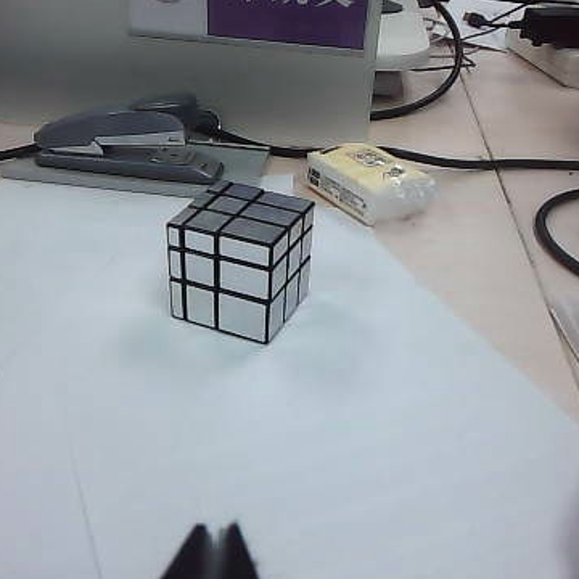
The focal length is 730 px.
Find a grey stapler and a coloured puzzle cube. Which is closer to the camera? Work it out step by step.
Grey stapler: pixel (135, 140), depth ~ 52.4 cm
Coloured puzzle cube: pixel (238, 240), depth ~ 35.0 cm
Comparison: 35.0 < 52.4
Closer: coloured puzzle cube
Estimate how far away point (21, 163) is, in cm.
54.8
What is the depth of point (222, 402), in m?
0.334
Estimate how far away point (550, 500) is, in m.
0.293
